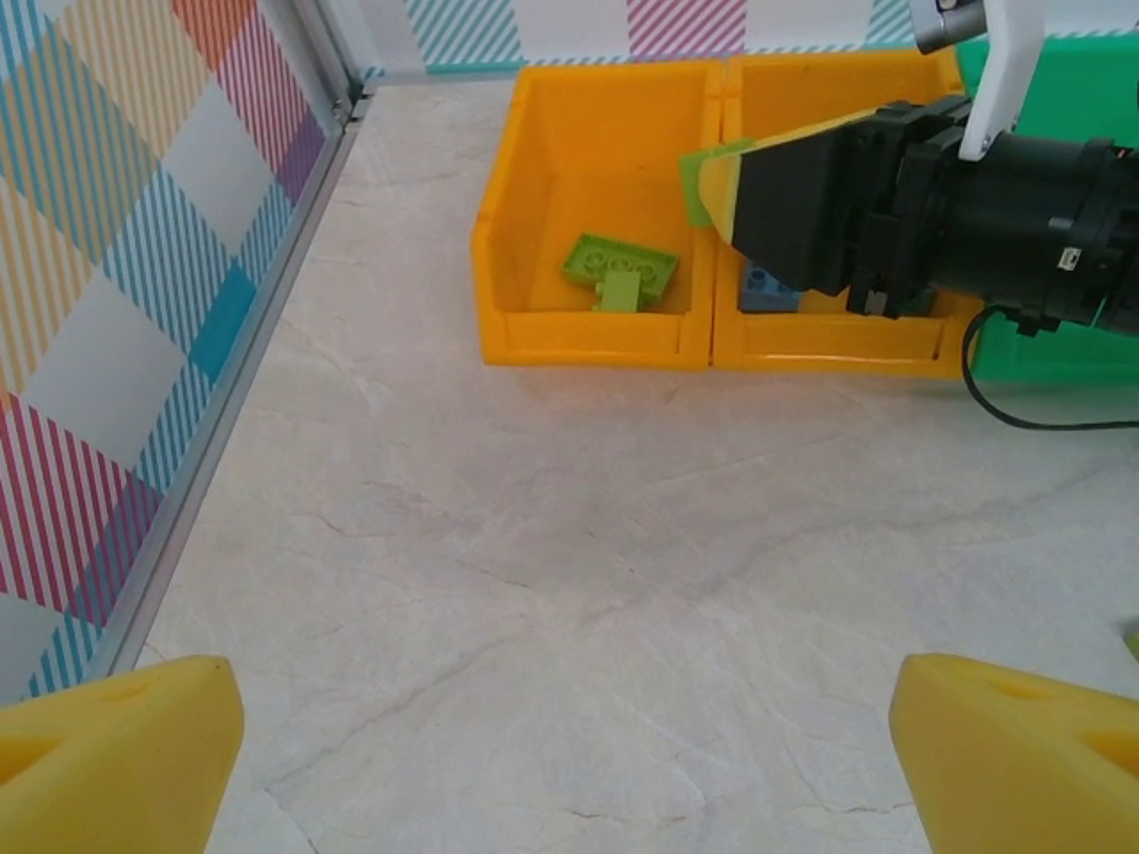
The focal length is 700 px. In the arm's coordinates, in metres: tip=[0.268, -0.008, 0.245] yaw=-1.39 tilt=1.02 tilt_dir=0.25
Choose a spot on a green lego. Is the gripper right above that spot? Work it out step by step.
Green lego: pixel (622, 265)
Spot straight below the gripper: (632, 808)
Error right in the image ≈ 0.013 m
Error up in the image ≈ 0.278 m
Image right, in the arm's axes = (cos(yaw), sin(yaw)) = (cos(-1.39), sin(-1.39)) = (0.180, -0.984)
Image up, in the arm's axes = (-sin(yaw), cos(yaw)) = (0.984, 0.180)
Move = error right * image right + error up * image up = 0.013 * (0.180, -0.984) + 0.278 * (0.984, 0.180) = (0.276, 0.037) m
Target = tip + move = (0.268, -0.008) + (0.276, 0.037) = (0.544, 0.029) m
Length of the move = sqrt(0.276^2 + 0.037^2) = 0.278 m
Lined up (within 0.02 m)? 0.278 >= 0.02, so no
